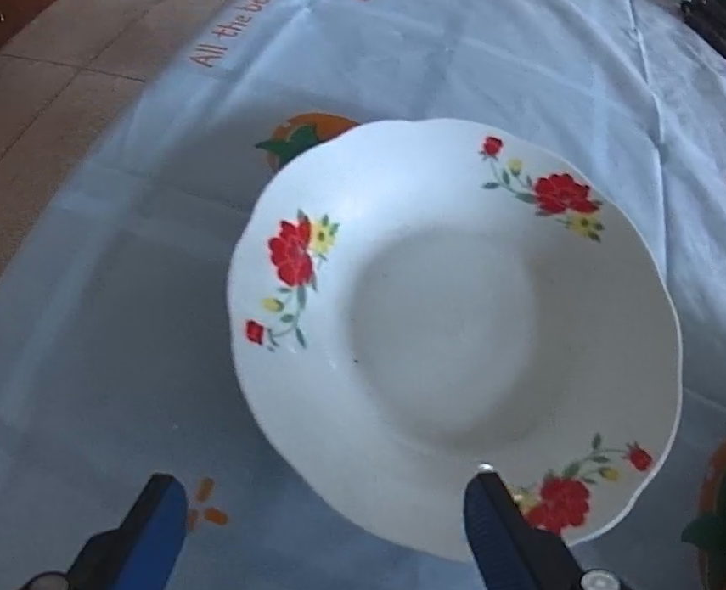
is the camera less than 40 cm away from pixel (596, 227)
(Y/N)
Y.

Let me know the depth of pixel (598, 10). Report lengths in centimetres. Leave out the unit.
37.2

Which is nearer to us in this shot, pixel (675, 498) or pixel (610, 178)?
pixel (675, 498)

What is the distance between the camera and pixel (113, 282), in centimetres? Leave out the unit.
19.2

How much distance separates the camera from pixel (357, 334), in centimetres? Leave out the unit.
19.4

Estimate depth: pixel (112, 328). Report lengths in centimetres. Leave out the unit.
18.3

Tell me how far it is between pixel (675, 498) and pixel (598, 10). Report lengths in centimetres. Leave out the unit.
39.2

